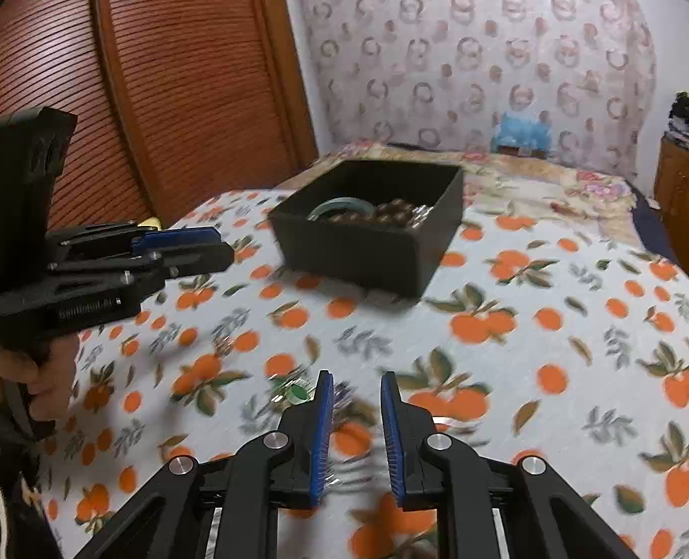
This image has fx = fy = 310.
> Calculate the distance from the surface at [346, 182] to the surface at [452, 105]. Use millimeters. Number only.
1854
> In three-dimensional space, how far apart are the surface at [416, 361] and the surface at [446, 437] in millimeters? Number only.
102
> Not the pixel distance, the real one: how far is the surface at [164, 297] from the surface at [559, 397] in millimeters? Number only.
352
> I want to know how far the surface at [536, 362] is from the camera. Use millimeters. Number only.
155
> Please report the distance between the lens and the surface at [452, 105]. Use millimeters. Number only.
1696
